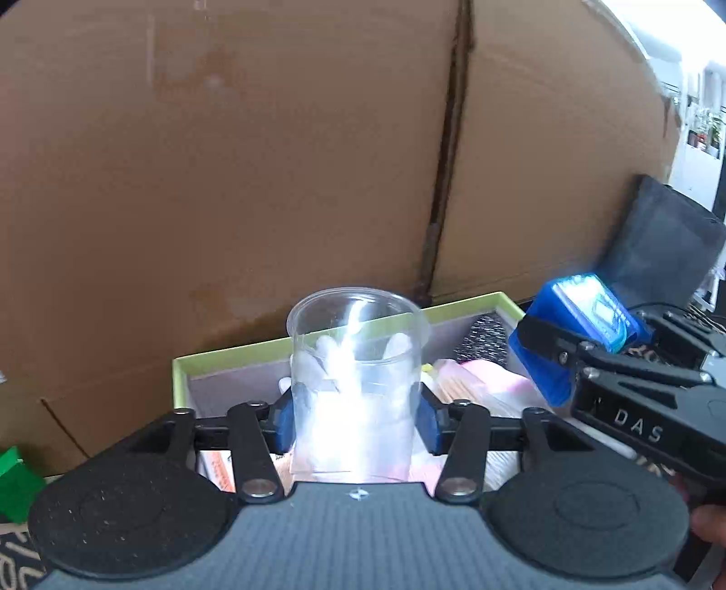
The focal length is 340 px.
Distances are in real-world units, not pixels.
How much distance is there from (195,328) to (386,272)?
15.3cm

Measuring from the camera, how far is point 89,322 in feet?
0.528

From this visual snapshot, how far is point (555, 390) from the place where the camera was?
5.97 inches

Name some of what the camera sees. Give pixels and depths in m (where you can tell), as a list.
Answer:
- shallow green-rimmed box (226,358): 0.215 m
- large cardboard carton (272,159): 0.177 m
- pink packet (480,376): 0.238 m
- clear plastic cup (356,358)

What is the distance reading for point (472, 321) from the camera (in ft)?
0.974

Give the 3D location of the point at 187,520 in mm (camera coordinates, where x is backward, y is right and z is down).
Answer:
(-46, -31, 38)

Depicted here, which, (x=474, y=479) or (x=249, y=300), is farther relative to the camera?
(x=249, y=300)

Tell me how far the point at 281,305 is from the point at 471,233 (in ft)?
0.595

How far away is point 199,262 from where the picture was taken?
18.7 cm

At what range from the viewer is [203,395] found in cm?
21.3

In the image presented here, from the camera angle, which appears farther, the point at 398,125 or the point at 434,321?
the point at 434,321

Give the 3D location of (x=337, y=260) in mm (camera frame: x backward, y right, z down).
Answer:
(-242, -15, -34)

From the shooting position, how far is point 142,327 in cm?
18.4

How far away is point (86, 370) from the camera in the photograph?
0.171m

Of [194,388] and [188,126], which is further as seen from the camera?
[194,388]

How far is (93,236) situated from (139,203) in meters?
0.033

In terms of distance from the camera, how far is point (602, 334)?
130mm

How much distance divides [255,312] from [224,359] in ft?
0.128
